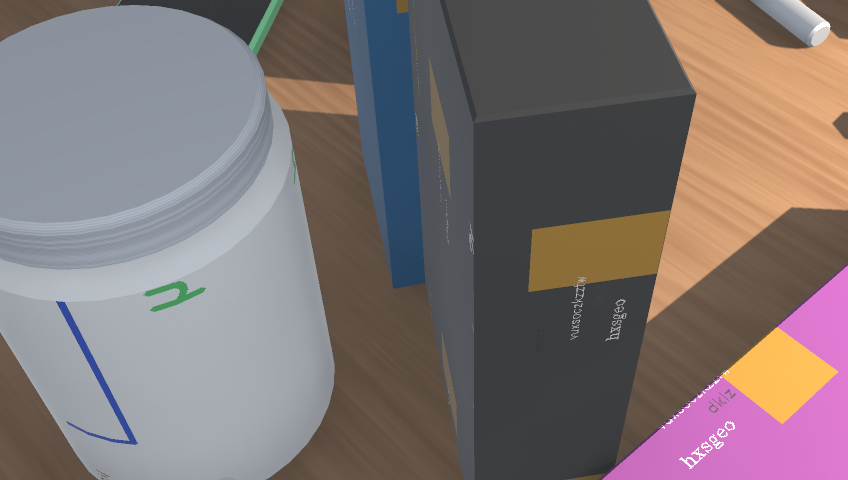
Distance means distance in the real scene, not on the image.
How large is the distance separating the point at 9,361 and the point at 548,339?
0.680 feet

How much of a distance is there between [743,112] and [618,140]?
0.823 feet

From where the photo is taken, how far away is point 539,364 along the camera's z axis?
224mm

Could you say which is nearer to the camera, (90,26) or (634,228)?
(634,228)

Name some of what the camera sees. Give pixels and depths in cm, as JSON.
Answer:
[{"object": "jar", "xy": [158, 247], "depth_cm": 21.5}]

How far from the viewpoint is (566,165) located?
176mm

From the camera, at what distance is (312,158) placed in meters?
0.395

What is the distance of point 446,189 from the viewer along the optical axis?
227 millimetres

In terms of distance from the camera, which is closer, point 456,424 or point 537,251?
point 537,251

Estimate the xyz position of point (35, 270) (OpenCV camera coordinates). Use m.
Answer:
(-0.086, 0.007, 0.218)

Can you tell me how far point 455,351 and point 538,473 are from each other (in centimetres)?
4.0

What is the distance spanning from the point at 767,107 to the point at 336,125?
0.582ft

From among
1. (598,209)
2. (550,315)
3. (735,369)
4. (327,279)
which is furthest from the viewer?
(327,279)

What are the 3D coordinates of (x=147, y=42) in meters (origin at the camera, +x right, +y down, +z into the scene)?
(-0.069, -0.049, 0.245)

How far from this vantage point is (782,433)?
0.266 metres

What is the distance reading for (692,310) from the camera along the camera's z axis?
338mm

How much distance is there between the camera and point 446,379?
312mm

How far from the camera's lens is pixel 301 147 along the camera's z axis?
40.0cm
